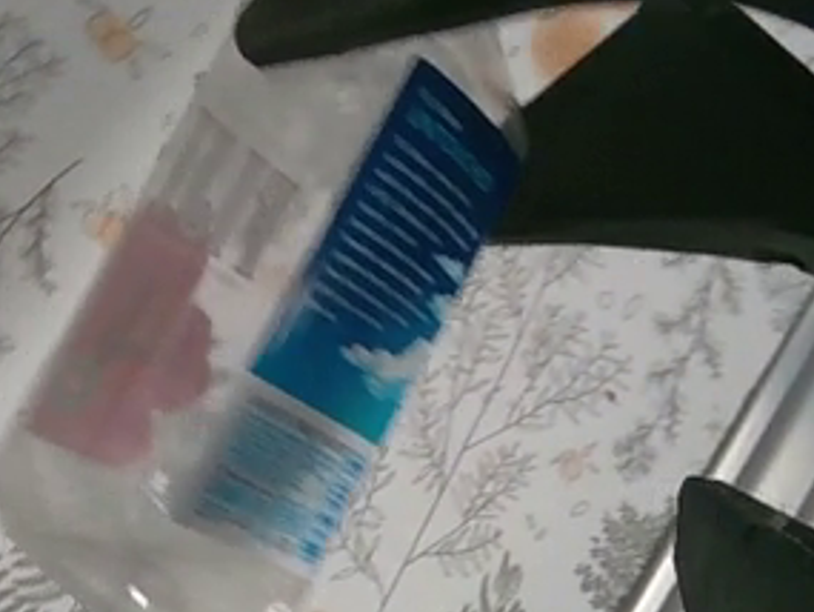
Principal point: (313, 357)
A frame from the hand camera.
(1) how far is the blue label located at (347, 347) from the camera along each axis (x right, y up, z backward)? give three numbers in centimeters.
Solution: [0.6, 0.2, -19.5]
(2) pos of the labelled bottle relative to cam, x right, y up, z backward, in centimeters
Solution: [-2.1, -1.7, -18.4]
